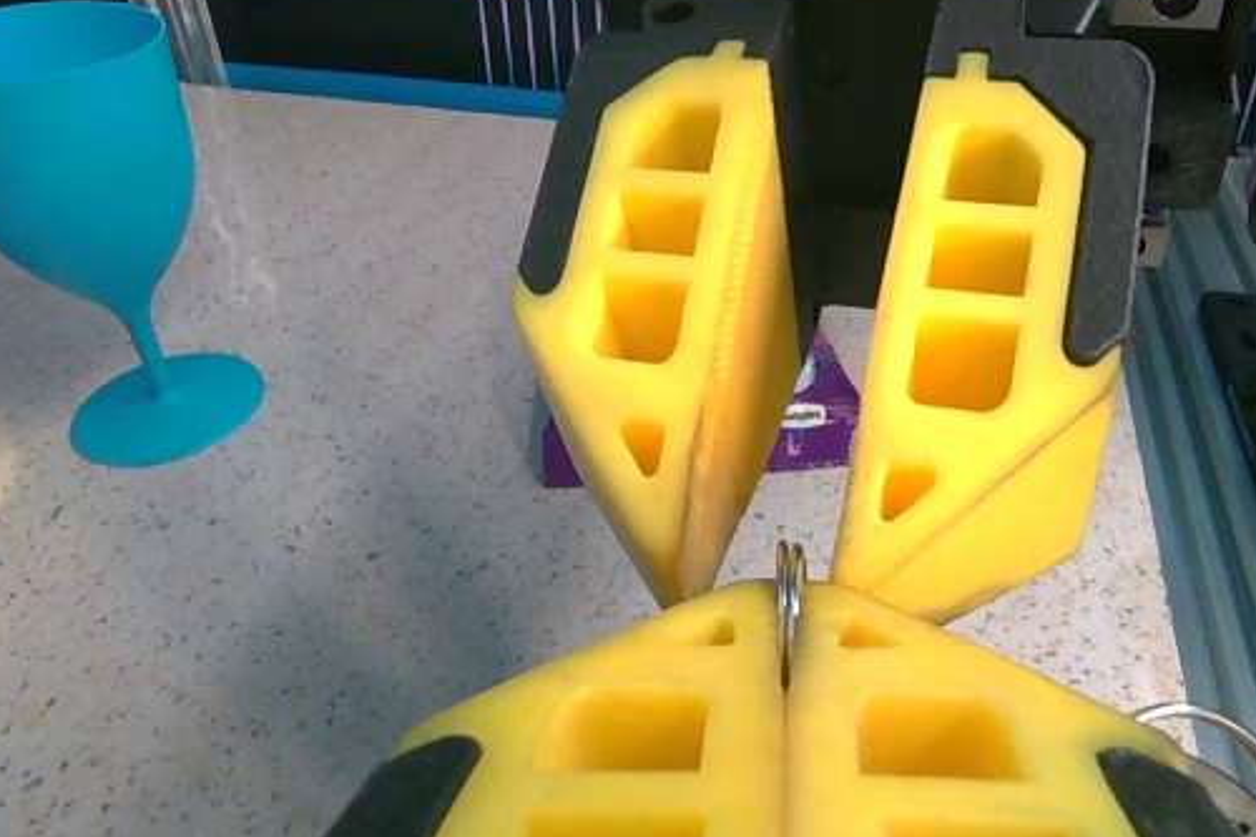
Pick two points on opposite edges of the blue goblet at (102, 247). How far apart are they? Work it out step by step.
True size ≈ 18.3 cm
Edge pixels: (34, 3), (163, 463)
Apparent size = sqrt((163 - 34)^2 + (463 - 3)^2) = 478 px
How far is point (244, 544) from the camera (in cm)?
36.1
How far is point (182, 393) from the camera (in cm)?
42.3
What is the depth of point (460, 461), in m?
0.401
